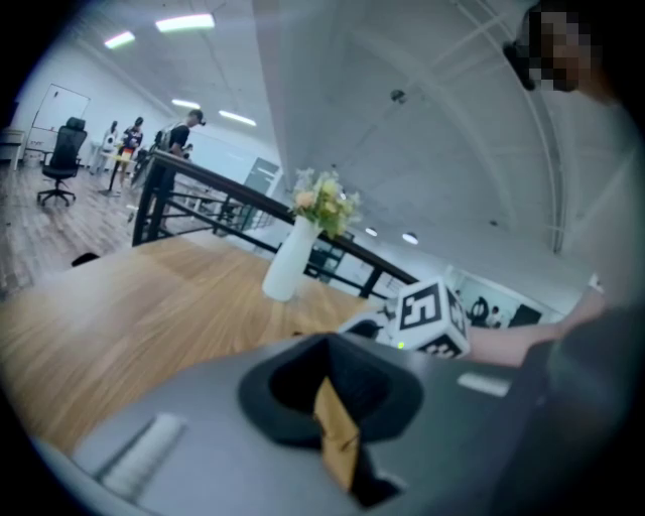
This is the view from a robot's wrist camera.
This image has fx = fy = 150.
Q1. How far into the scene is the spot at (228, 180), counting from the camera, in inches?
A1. 24.9 in

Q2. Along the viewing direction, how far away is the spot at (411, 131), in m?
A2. 2.039 m

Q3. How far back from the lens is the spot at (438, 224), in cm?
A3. 418.6 cm

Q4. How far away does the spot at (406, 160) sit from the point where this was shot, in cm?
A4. 277.3 cm

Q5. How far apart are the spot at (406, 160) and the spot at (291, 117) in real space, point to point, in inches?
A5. 98.8 in

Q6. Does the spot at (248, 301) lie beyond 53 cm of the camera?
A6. no

